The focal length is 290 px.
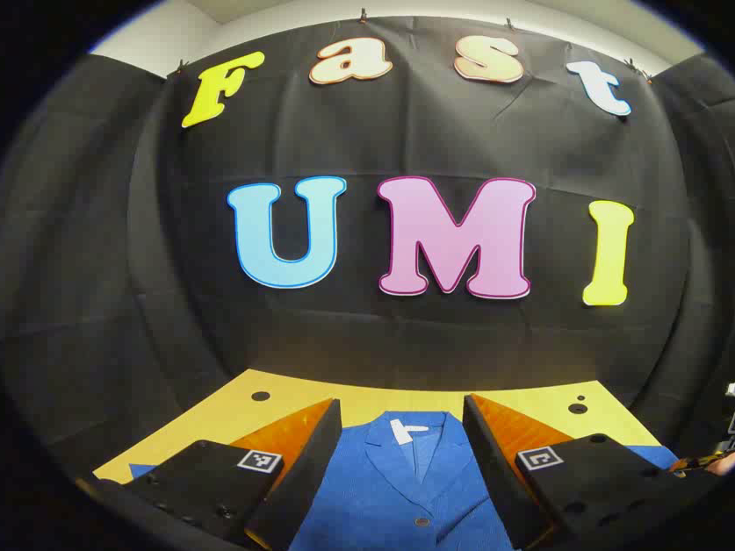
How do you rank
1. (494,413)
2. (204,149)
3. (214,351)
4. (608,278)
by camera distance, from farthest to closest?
1. (214,351)
2. (204,149)
3. (608,278)
4. (494,413)

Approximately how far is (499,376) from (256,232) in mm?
783

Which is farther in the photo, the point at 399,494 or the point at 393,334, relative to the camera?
the point at 393,334

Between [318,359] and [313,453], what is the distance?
70.3 cm

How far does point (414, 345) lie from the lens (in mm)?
678

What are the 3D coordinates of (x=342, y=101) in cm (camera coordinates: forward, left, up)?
(60.5, 8.0, 51.7)

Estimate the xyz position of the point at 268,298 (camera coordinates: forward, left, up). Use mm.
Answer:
(748, 278, -72)

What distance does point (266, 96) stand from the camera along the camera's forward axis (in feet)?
2.10

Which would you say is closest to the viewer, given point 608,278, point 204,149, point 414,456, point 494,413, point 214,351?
point 494,413

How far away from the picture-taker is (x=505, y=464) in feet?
0.22

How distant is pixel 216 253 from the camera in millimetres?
760

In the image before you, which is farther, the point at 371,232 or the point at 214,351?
the point at 214,351

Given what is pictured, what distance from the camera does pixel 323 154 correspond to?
0.65 m

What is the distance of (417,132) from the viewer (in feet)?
1.89

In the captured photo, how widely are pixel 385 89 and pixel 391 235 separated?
1.459ft

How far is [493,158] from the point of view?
21.38 inches

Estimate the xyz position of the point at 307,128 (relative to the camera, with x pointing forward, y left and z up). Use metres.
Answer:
(0.639, 0.169, 0.439)

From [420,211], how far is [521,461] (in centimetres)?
59.7

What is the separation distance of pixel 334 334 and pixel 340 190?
41.6 centimetres

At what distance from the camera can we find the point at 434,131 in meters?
0.57

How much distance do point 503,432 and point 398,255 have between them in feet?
1.85

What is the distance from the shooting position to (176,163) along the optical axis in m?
0.74

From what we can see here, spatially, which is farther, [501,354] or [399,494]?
[501,354]
